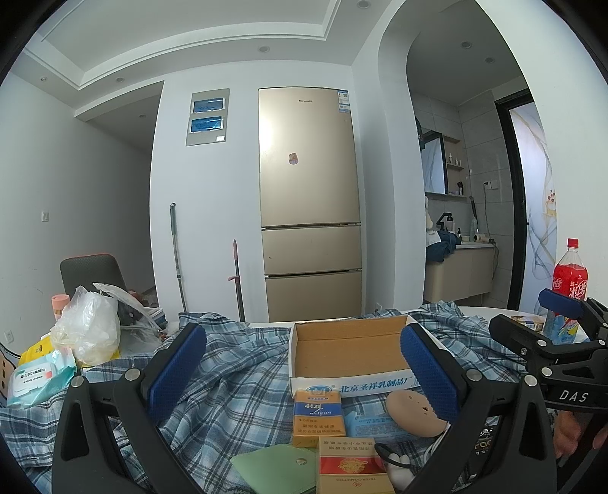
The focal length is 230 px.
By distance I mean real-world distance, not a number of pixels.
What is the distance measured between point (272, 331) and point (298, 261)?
74.0cm

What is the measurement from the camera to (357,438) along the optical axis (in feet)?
0.553

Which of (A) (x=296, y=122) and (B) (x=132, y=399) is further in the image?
(A) (x=296, y=122)

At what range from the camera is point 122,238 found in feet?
8.402

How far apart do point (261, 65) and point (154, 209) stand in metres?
1.511

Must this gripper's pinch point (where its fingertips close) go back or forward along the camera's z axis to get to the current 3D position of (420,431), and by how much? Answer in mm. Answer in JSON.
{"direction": "forward", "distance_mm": 33}

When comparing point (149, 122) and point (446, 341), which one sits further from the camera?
point (149, 122)

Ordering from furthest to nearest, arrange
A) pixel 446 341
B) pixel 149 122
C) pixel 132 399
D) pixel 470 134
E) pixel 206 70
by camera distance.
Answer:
pixel 149 122
pixel 470 134
pixel 206 70
pixel 446 341
pixel 132 399

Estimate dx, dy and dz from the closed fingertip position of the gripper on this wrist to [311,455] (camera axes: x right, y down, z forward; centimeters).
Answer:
(0.7, 15.8, 3.4)

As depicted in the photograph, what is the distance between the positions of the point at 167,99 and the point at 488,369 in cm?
242.3

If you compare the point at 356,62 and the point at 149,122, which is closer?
the point at 356,62

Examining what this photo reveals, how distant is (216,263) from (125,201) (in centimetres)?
234.9

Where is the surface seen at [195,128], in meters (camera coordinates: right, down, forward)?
(-0.857, -1.007, 1.498)

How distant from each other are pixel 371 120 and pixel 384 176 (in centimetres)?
47.4

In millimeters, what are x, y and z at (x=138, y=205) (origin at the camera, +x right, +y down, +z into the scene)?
(-2618, -801, 2953)

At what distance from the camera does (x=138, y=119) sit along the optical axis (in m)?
1.981

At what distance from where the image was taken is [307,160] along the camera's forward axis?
115.2 centimetres

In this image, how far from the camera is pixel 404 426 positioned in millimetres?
172

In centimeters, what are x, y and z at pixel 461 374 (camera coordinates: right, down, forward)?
(5.6, 4.2, 6.1)

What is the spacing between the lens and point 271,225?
117.1 centimetres

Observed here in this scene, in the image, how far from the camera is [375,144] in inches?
58.12

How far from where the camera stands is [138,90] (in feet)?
4.549

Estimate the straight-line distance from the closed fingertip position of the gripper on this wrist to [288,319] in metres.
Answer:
1.153

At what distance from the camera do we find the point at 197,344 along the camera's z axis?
9.2 cm

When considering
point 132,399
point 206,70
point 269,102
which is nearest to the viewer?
point 132,399

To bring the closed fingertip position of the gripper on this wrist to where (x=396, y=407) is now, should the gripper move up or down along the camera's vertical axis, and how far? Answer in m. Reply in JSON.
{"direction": "down", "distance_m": 0.123}

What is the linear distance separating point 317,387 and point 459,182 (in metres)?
2.323
